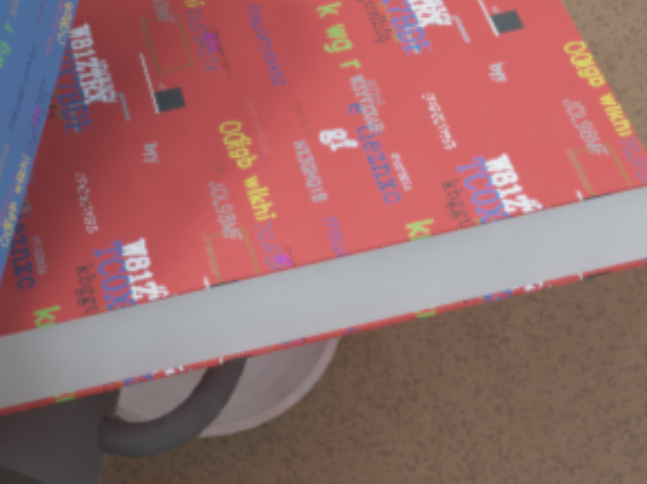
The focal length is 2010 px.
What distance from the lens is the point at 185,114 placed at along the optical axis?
0.530m

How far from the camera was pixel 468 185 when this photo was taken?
1.638ft

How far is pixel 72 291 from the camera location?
0.485m

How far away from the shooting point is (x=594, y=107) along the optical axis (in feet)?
1.693

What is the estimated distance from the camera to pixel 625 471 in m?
0.661

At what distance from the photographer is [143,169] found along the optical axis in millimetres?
515

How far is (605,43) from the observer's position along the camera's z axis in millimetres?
721

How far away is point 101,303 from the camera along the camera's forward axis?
48.1 cm
